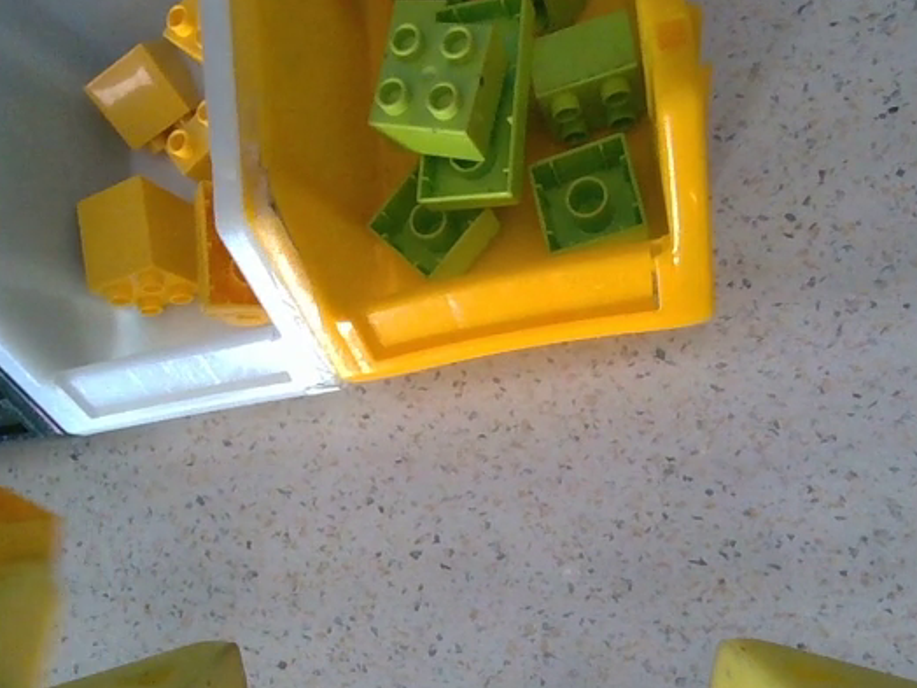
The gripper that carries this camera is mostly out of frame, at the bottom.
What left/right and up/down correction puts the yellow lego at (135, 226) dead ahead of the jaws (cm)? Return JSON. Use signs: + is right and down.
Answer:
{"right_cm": -12.8, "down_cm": -2.4}
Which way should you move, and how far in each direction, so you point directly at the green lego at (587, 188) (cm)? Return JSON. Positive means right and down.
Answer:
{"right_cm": 3.6, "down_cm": -4.3}
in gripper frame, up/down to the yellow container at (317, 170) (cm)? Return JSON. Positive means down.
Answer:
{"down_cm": -4.8}
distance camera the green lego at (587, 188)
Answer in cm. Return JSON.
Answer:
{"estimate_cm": 21.7}
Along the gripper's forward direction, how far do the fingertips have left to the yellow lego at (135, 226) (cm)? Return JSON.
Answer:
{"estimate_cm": 19.5}
